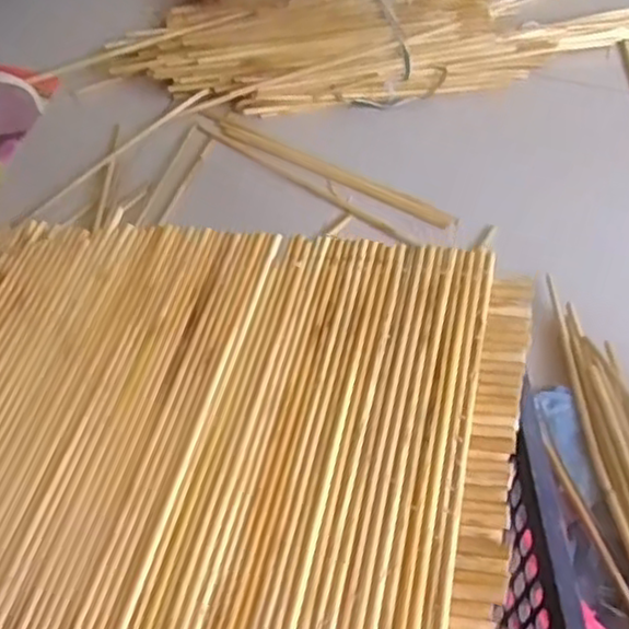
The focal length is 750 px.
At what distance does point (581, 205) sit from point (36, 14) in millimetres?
1478

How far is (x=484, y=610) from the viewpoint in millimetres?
446

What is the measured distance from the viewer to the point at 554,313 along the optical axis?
3.318 feet

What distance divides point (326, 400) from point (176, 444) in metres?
0.112

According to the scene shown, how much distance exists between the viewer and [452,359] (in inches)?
21.99

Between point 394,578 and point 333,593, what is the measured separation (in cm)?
3.9

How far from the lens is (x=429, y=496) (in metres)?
0.487

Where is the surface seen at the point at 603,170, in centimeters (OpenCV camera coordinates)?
(47.4, -23.6, 123.6)

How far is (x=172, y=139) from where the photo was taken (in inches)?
48.54

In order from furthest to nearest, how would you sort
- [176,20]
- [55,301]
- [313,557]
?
[176,20] → [55,301] → [313,557]

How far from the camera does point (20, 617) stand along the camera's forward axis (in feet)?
1.554

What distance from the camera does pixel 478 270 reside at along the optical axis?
1.982ft

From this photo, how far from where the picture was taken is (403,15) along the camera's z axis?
1.308 m

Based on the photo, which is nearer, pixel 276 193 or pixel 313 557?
pixel 313 557

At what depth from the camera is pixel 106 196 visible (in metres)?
1.139

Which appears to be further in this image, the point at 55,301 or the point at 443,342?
the point at 55,301

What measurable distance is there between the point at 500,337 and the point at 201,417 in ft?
0.762

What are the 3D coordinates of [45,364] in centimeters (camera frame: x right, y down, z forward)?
(-21.5, 4.0, 60.6)

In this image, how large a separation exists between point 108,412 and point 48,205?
0.649 metres

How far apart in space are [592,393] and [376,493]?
52.6 cm

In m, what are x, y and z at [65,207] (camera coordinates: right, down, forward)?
(-0.364, -0.156, 1.120)

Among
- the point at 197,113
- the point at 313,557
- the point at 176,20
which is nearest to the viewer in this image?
the point at 313,557

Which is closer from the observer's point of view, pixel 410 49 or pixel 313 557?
pixel 313 557
